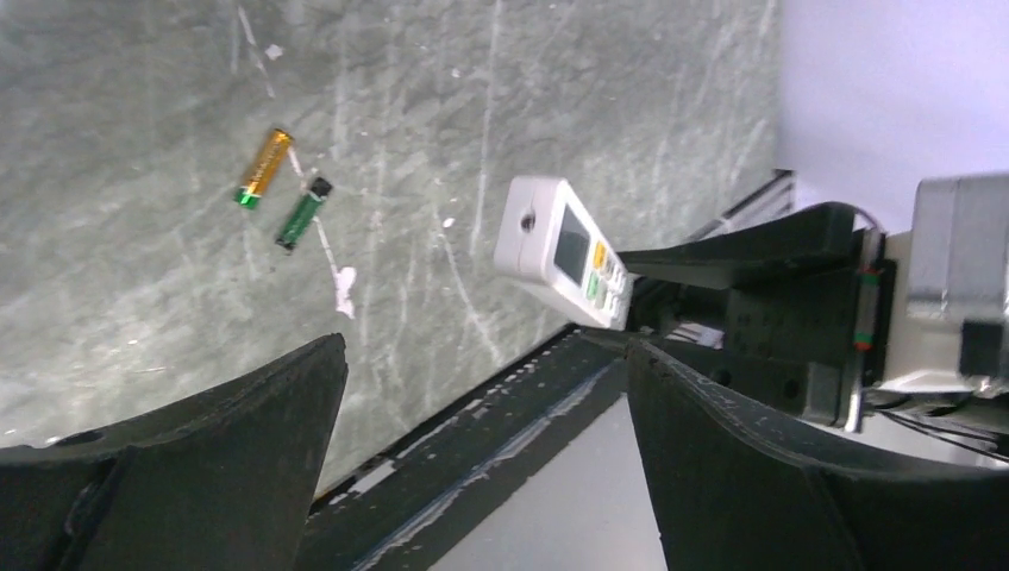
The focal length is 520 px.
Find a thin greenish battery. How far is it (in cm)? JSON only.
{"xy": [299, 220], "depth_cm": 27.3}
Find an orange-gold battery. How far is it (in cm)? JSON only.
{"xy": [279, 142], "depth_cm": 25.7}
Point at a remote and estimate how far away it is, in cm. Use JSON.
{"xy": [555, 255], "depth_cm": 17.4}
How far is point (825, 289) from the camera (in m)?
0.20
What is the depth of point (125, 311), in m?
0.24
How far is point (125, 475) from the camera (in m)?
0.06
